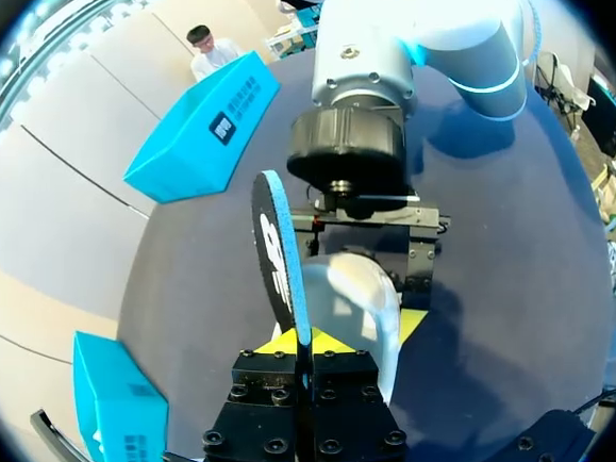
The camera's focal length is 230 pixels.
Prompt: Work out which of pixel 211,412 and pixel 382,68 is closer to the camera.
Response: pixel 382,68

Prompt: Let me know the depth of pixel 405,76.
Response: 140 millimetres

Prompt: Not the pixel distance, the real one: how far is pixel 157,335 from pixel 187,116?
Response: 635 millimetres

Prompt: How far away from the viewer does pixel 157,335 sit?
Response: 322 millimetres

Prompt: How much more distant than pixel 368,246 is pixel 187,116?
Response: 345 millimetres

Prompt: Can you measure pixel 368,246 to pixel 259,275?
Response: 143 millimetres

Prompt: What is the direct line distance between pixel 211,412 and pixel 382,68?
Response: 432 millimetres

